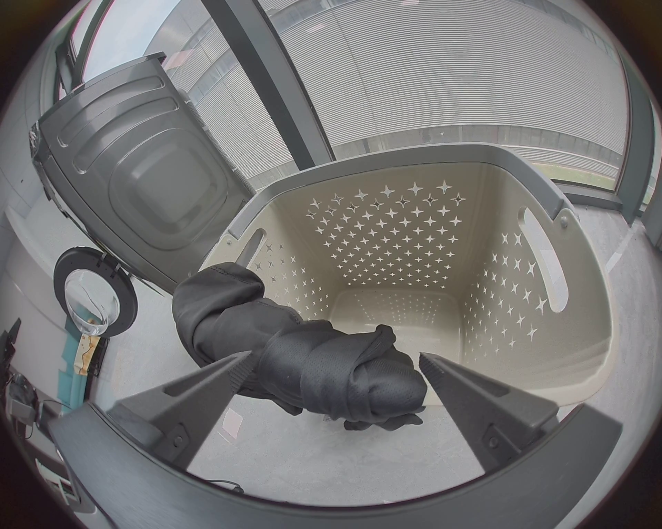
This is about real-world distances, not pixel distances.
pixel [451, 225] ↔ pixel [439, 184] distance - 7.4 centimeters
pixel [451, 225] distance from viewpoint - 24.8 centimeters
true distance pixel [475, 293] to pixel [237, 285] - 37.4 centimeters
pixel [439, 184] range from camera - 21.0 centimeters
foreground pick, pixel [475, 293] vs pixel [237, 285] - pixel [237, 285]
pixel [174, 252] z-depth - 32.9 centimeters
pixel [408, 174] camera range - 21.9 centimeters
